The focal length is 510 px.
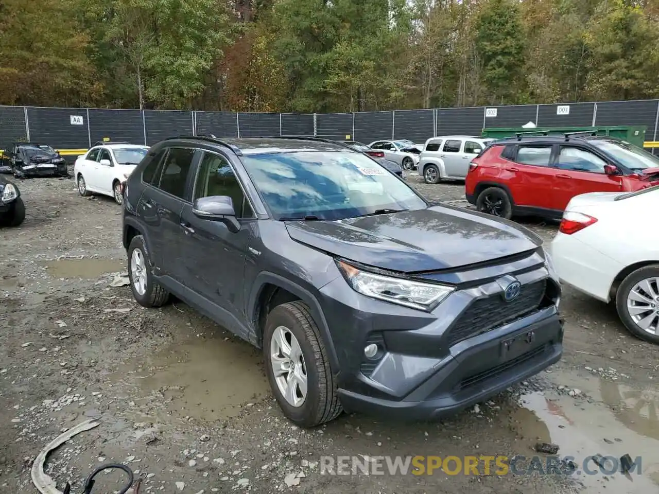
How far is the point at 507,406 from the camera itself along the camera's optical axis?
353cm

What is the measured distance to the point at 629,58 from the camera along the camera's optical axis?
32.4 metres

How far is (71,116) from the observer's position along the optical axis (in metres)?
26.0

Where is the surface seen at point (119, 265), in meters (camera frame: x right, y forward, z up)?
(-3.02, 7.38, -0.26)

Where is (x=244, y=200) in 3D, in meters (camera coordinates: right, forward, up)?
(-0.61, 3.70, 0.33)

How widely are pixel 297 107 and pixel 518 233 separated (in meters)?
37.9

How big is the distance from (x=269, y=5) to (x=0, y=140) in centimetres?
2677

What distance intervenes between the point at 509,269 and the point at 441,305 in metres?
0.57

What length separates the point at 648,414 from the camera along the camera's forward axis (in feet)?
11.4

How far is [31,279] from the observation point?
664 centimetres

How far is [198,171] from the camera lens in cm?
436

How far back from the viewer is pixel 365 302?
2.72 meters

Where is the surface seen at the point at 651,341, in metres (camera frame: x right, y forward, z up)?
(2.80, 4.45, -0.83)

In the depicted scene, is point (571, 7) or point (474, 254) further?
point (571, 7)

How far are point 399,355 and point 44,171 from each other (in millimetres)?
20528

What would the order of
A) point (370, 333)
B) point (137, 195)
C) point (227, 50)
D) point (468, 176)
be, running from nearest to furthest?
point (370, 333) < point (137, 195) < point (468, 176) < point (227, 50)

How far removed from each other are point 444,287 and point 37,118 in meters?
27.7

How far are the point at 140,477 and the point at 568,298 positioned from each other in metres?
4.72

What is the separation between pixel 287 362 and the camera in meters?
3.27

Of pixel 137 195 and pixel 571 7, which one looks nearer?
pixel 137 195

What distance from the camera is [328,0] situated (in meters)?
38.8

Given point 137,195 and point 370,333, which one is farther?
point 137,195

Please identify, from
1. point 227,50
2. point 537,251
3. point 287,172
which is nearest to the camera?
point 537,251
